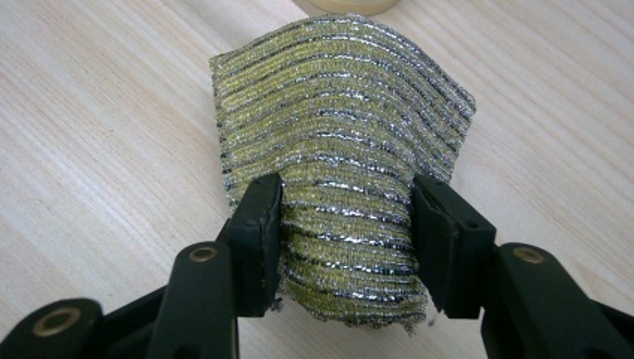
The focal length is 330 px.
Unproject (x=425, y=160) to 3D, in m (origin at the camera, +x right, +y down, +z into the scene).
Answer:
(0.035, -0.006, 0.105)

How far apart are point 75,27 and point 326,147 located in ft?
0.479

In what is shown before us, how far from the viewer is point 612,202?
15.6 cm

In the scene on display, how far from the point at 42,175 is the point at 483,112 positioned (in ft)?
0.669

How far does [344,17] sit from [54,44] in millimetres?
140

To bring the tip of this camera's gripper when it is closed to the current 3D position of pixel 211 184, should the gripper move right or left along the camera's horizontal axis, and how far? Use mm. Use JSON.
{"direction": "left", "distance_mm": 55}

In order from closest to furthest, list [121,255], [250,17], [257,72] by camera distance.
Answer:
[257,72], [121,255], [250,17]

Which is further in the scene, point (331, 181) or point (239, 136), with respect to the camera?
point (239, 136)

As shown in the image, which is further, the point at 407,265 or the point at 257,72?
the point at 257,72

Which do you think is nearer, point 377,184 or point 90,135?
point 377,184

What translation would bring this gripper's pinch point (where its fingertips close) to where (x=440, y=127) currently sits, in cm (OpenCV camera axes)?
(3.6, -2.5, 0.4)

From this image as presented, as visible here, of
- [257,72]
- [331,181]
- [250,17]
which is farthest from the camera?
[250,17]

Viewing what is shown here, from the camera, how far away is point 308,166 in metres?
0.089

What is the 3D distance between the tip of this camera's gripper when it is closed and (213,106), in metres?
0.079

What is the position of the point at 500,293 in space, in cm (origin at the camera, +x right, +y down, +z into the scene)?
(3.7, 2.3, 6.5)

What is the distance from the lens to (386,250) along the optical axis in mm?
85

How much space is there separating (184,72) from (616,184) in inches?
8.45

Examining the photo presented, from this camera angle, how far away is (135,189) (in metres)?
0.141

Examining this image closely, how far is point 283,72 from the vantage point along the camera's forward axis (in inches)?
3.97

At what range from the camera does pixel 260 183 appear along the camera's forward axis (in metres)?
0.091

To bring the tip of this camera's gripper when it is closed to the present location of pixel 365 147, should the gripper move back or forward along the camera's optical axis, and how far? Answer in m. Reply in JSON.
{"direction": "back", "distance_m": 0.023}

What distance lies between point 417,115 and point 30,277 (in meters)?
0.164

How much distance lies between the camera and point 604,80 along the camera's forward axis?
166 millimetres

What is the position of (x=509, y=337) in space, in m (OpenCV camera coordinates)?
(0.037, 0.031, 0.062)

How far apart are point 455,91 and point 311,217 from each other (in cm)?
8.1

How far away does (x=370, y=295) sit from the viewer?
8.2 centimetres

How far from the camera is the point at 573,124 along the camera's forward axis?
0.528ft
